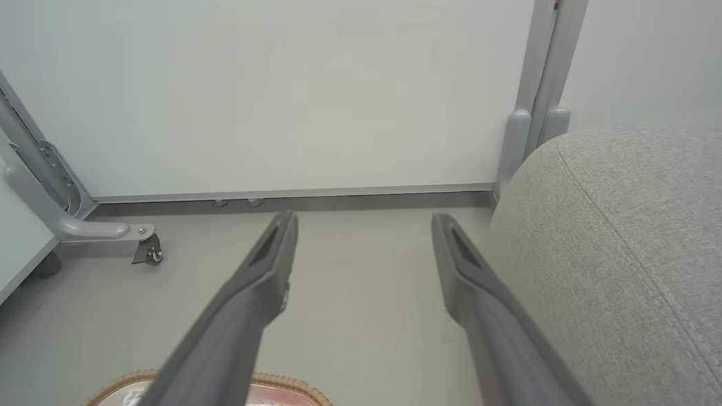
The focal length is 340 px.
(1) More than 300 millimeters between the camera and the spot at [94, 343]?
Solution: Yes.
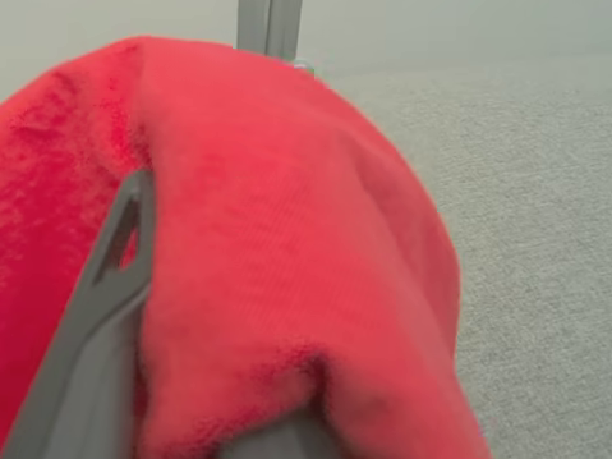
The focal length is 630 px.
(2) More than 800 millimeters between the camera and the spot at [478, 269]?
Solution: No.
